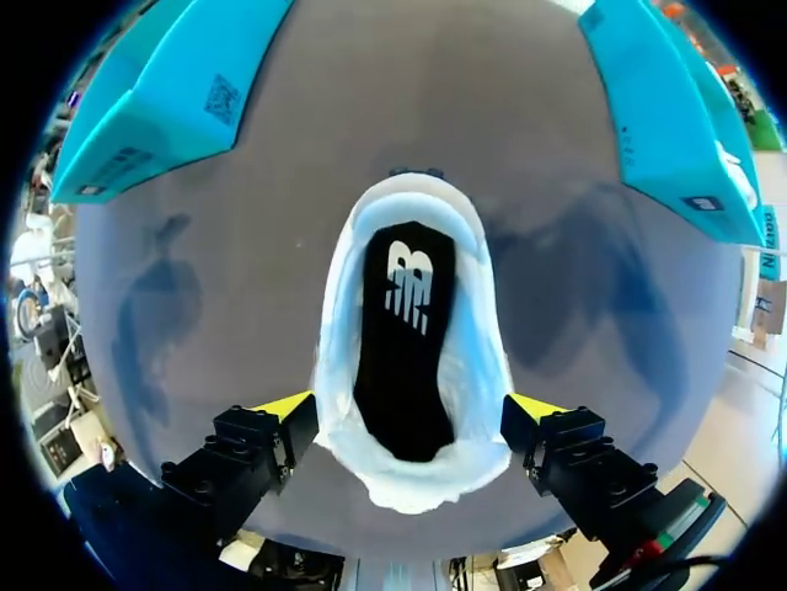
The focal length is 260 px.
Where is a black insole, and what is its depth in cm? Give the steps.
Position in the image: (411, 259)
Edges: (362, 341), (443, 342)
Apparent size = sqrt((443 - 362)^2 + (342 - 341)^2) = 81 px
Actual size: about 5.4 cm
Depth = focal length * actual size / apparent size = 260 * 5.4 / 81 = 17.3 cm
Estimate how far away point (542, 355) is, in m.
0.226
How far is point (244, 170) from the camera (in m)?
0.181
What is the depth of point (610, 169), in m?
0.189
